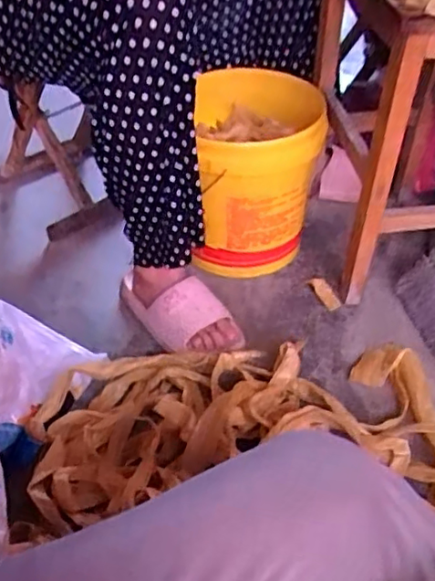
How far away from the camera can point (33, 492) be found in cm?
66.8

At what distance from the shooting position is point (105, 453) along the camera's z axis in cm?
75.1

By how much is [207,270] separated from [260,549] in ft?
2.47

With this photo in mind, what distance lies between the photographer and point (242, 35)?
3.525 ft

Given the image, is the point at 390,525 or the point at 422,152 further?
the point at 422,152

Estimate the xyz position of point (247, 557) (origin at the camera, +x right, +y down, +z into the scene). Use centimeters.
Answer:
(1.7, 14.7, 31.1)

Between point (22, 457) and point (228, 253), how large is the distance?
0.47 meters

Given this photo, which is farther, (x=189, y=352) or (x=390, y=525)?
(x=189, y=352)

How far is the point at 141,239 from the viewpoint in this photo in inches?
35.39

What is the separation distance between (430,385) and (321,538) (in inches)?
22.65

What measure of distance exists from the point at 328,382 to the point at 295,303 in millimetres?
176

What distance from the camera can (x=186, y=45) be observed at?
2.424ft

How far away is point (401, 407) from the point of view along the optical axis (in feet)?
2.71

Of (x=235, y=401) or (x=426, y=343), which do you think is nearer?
(x=235, y=401)

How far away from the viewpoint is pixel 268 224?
3.249ft

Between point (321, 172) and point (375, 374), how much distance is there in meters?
0.48

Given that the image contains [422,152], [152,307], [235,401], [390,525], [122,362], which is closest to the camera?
[390,525]

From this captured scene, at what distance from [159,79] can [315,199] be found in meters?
0.53

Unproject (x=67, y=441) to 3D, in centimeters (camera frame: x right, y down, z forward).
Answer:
(-19.9, 20.0, 76.7)

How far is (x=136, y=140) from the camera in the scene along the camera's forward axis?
30.72 inches

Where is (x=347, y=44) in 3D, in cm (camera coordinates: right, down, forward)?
(32.2, -59.4, 165.3)

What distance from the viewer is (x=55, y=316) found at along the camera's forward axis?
38.21 inches

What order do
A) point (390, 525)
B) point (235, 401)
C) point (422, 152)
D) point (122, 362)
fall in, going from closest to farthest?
point (390, 525) < point (235, 401) < point (122, 362) < point (422, 152)
